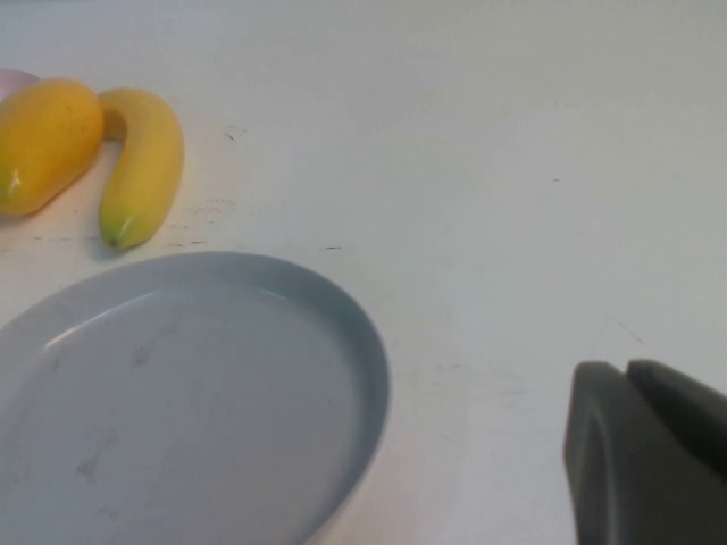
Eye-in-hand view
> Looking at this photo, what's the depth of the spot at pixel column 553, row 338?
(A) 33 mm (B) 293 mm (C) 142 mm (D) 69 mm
B
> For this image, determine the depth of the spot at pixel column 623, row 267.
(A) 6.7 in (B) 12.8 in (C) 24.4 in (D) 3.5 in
B
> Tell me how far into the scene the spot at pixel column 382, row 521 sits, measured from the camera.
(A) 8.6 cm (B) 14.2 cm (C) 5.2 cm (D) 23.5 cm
D
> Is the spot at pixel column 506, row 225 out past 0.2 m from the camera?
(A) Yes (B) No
A
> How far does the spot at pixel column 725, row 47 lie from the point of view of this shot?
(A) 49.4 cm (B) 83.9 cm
A
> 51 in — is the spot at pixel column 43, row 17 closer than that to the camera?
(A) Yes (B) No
A
